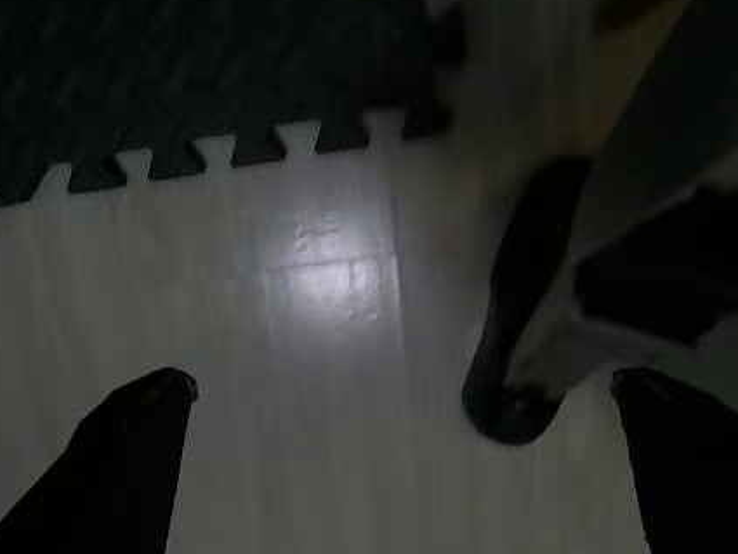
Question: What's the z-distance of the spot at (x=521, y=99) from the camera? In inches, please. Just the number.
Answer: 19.6

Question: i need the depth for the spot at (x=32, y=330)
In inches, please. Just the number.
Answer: 21.3

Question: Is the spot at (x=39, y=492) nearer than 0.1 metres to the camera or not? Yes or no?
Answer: yes

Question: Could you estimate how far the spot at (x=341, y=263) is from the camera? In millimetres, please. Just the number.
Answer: 535

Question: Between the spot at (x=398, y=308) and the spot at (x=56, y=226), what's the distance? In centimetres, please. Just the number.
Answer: 26.1

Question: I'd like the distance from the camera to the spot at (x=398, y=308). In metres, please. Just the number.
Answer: 0.541

